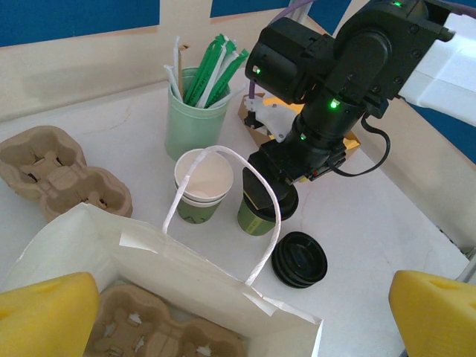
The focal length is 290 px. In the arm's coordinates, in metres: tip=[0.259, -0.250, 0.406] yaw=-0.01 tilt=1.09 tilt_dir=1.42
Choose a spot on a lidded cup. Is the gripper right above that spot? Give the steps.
Lidded cup: pixel (262, 214)
Where the gripper would land: below the image
Gap right in the image ≈ 0.105 m
Gap up in the image ≈ 0.186 m
Image right, in the arm's axes = (cos(yaw), sin(yaw)) = (cos(-0.01), sin(-0.01)) = (1.000, -0.010)
Image up, in the arm's axes = (-sin(yaw), cos(yaw)) = (0.010, 1.000)
Move = gap right × image right + gap up × image up = 0.105 × (1.000, -0.010) + 0.186 × (0.010, 1.000) = (0.107, 0.185) m
New position = tip + move = (0.259, -0.250) + (0.107, 0.185) = (0.366, -0.065) m
Distance to move = √(0.107² + 0.185²) = 0.214 m
Lined up (within 0.02 m)? 0.214 ≥ 0.02, so no
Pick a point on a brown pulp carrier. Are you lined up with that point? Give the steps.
Brown pulp carrier: pixel (164, 335)
Where the gripper would land: below the image
Gap right in the image ≈ -0.015 m
Gap up in the image ≈ 0.028 m
Image right, in the arm's axes = (cos(yaw), sin(yaw)) = (cos(-0.01), sin(-0.01)) = (1.000, -0.010)
Image up, in the arm's axes = (-sin(yaw), cos(yaw)) = (0.010, 1.000)
Move = gap right × image right + gap up × image up = -0.015 × (1.000, -0.010) + 0.028 × (0.010, 1.000) = (-0.015, 0.028) m
New position = tip + move = (0.259, -0.250) + (-0.015, 0.028) = (0.244, -0.222) m
Distance to move = √((-0.015)² + 0.028²) = 0.032 m
Lined up (within 0.02 m)? 0.032 ≥ 0.02, so no
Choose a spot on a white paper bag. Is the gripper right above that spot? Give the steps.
White paper bag: pixel (186, 271)
Where the gripper would land: below the image
Gap right in the image ≈ -0.006 m
Gap up in the image ≈ 0.065 m
Image right, in the arm's axes = (cos(yaw), sin(yaw)) = (cos(-0.01), sin(-0.01)) = (1.000, -0.010)
Image up, in the arm's axes = (-sin(yaw), cos(yaw)) = (0.010, 1.000)
Move = gap right × image right + gap up × image up = -0.006 × (1.000, -0.010) + 0.065 × (0.010, 1.000) = (-0.005, 0.065) m
New position = tip + move = (0.259, -0.250) + (-0.005, 0.065) = (0.254, -0.185) m
Distance to move = √((-0.005)² + 0.065²) = 0.065 m
Lined up (within 0.02 m)? 0.065 ≥ 0.02, so no
